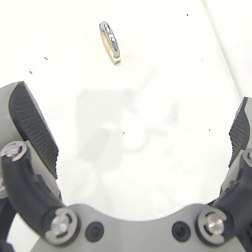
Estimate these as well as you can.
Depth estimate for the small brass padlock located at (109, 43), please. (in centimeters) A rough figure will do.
I'd estimate 22 cm.
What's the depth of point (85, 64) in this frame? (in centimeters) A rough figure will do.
The depth is 25 cm.
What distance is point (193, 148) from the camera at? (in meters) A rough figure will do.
Around 0.29 m.
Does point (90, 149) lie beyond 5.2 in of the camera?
Yes.
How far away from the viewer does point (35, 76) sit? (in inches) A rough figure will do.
It's roughly 10 in from the lens.
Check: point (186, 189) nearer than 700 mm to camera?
Yes.
